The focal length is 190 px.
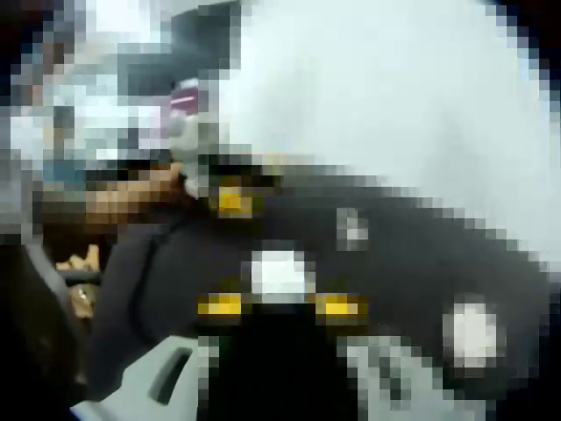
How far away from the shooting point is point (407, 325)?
100 mm

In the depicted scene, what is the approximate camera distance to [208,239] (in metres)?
0.218

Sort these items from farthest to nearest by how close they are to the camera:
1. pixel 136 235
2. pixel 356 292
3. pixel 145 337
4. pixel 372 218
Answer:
pixel 372 218 > pixel 136 235 > pixel 356 292 > pixel 145 337

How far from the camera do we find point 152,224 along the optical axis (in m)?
0.238

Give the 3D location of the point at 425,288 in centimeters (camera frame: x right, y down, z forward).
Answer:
(14.8, 7.8, 13.5)

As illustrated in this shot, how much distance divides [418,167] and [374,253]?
0.426 meters

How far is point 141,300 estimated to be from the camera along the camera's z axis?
0.115 meters

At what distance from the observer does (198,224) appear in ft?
0.828

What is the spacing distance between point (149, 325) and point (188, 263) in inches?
3.27

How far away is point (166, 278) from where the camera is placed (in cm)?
14.6

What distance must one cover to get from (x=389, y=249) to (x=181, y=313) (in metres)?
0.237

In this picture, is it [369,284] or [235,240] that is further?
[235,240]

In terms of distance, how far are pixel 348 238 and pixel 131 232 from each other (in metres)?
0.316

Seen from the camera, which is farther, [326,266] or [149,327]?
[326,266]

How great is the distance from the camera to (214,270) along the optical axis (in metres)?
0.162

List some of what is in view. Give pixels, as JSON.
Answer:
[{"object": "white case", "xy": [279, 274]}]

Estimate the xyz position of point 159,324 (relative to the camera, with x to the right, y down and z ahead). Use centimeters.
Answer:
(-9.3, 8.6, 10.0)

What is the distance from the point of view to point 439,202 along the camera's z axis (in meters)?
0.389
